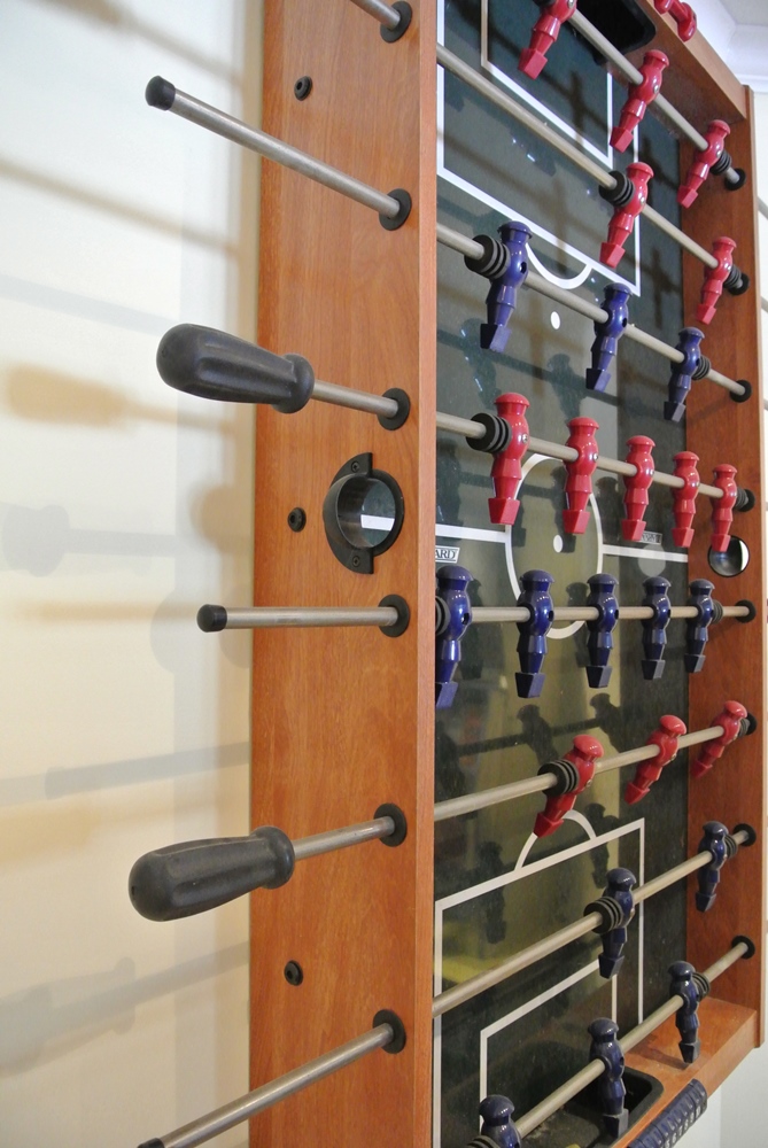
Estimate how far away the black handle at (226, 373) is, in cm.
52.1
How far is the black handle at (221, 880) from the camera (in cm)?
50.1
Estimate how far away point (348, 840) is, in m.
0.574
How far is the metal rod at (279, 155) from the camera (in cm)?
55.9
